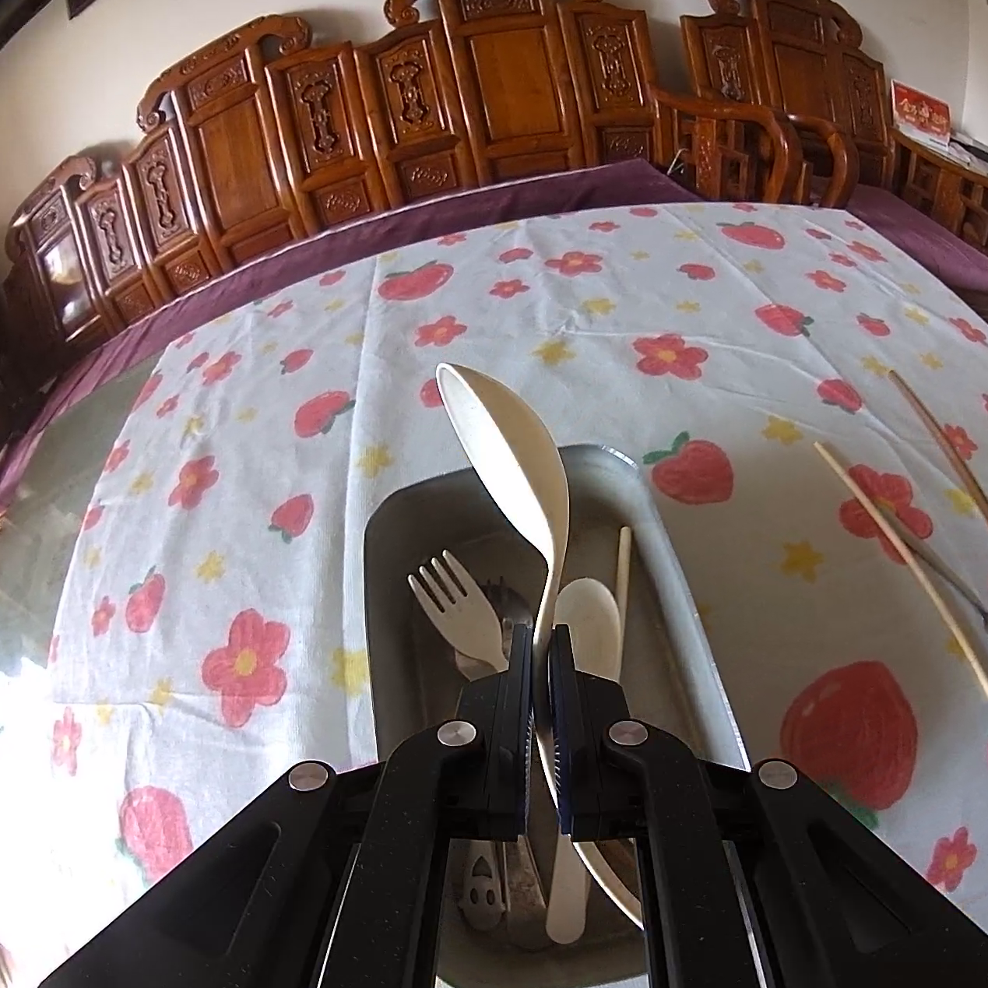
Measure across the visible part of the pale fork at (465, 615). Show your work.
Actual size ≈ 2.5 cm
Edge pixels: (439, 632), (488, 601)
Size in the image = √((488 − 439)² + (632 − 601)²) = 58 px
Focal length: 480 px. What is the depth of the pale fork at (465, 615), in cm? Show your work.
Depth = focal length × actual size / size in the image = 480 × 2.5 / 58 = 20.7 cm
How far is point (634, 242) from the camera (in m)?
0.440
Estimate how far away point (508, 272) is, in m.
0.422
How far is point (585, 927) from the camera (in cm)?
14.3
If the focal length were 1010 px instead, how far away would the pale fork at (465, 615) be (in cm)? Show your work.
Depth = focal length × actual size / size in the image = 1010 × 2.5 / 58 = 43.5 cm
